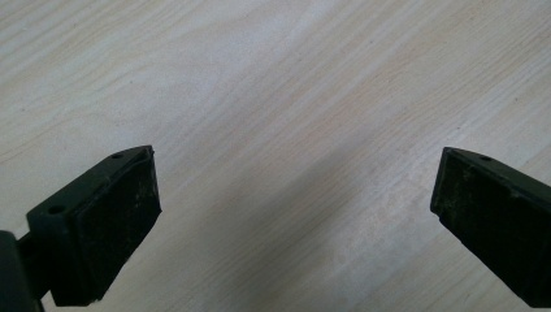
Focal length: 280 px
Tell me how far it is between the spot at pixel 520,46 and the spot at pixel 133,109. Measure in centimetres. about 19.8 centimetres
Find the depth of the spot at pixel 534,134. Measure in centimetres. about 14.2 centimetres
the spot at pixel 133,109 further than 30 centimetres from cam no
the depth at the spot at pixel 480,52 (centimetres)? about 14.3 centimetres
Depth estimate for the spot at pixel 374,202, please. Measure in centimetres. about 13.5 centimetres
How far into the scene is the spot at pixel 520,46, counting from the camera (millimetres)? about 145 millimetres
